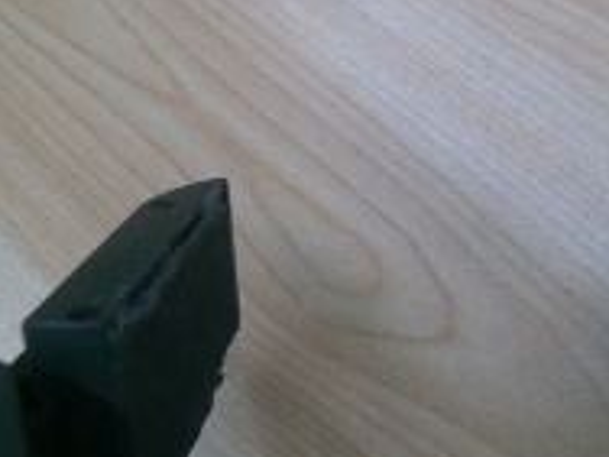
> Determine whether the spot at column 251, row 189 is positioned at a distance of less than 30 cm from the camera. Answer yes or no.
Yes
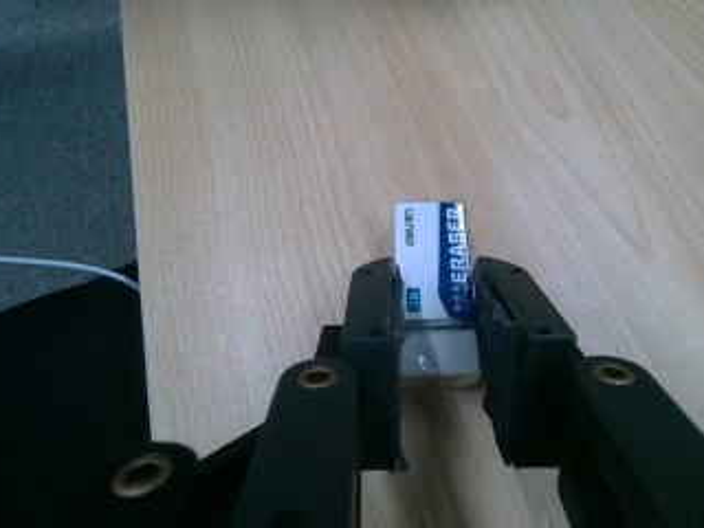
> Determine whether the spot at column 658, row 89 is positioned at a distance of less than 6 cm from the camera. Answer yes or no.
No
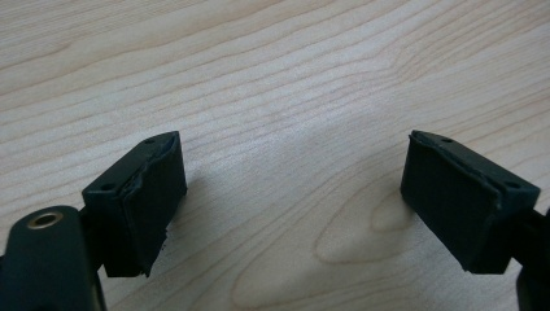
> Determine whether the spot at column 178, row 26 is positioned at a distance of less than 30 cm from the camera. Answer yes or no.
Yes
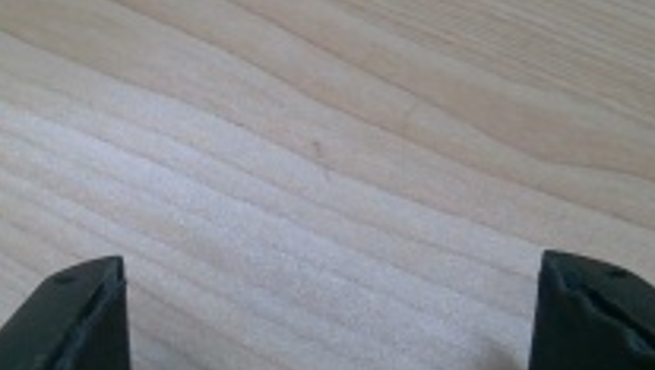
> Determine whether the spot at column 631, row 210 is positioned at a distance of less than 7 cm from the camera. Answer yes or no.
No
